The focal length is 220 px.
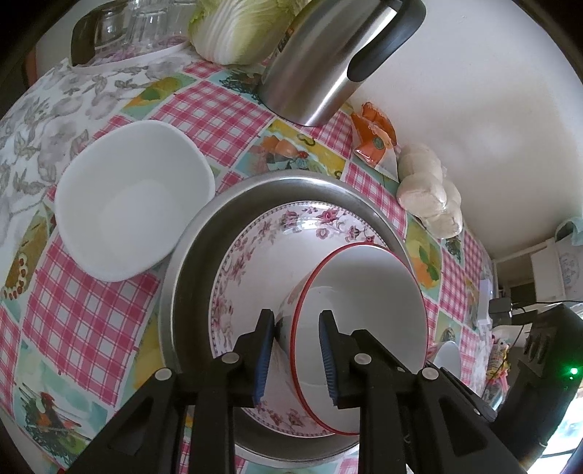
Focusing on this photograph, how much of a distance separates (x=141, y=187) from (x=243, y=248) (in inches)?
4.68

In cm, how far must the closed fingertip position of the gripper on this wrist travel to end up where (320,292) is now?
3.2

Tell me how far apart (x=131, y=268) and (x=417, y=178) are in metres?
0.346

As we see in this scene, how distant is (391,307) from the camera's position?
157 mm

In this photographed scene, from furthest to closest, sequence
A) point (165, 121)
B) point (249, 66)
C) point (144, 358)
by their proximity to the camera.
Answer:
point (249, 66), point (165, 121), point (144, 358)

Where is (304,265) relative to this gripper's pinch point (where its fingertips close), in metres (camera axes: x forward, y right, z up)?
(0.052, 0.008, 0.027)

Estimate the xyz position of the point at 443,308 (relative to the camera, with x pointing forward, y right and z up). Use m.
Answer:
(0.321, 0.258, -0.091)

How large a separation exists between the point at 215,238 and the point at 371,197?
0.769 feet

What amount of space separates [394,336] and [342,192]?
0.127 meters

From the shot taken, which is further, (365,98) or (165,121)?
(365,98)

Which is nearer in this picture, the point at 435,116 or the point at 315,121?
the point at 315,121

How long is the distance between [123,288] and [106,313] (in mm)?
27

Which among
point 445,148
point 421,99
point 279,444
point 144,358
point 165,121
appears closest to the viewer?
point 279,444

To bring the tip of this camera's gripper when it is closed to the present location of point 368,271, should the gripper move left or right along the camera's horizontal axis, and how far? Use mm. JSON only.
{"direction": "right", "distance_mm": 51}

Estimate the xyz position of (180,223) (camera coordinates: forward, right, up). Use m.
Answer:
(0.166, -0.095, 0.027)

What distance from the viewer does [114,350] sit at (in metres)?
0.122

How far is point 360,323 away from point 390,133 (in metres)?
0.334

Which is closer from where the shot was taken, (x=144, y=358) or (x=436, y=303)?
(x=144, y=358)

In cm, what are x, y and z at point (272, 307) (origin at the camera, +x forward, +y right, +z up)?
(16.3, -1.7, -3.8)

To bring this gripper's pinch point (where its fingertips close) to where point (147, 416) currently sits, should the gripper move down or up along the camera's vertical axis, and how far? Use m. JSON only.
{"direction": "down", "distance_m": 0.019}

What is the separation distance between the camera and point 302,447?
11.2 cm

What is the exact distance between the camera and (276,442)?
0.349ft

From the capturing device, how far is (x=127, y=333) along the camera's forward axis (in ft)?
0.432

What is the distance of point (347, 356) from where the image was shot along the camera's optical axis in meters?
0.084

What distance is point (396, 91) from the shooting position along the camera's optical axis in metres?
0.318

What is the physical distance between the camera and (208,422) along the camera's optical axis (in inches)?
1.88

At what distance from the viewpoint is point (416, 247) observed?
31.6 cm
